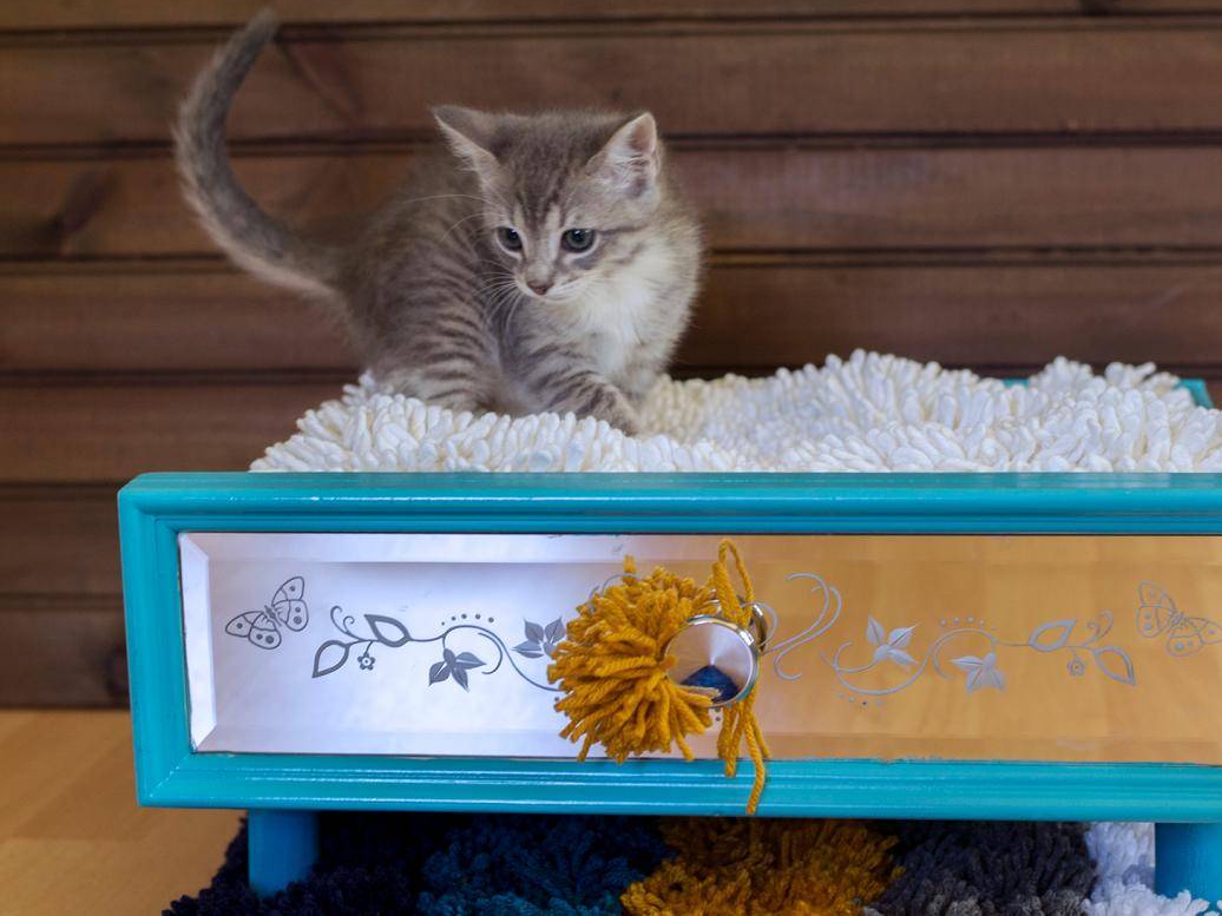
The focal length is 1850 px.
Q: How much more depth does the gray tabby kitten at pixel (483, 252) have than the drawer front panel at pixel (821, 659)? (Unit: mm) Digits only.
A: 136
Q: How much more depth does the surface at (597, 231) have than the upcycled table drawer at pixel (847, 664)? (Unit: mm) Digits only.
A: 111
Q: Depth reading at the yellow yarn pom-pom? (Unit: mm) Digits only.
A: 550
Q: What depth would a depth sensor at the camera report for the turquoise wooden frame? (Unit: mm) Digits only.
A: 582
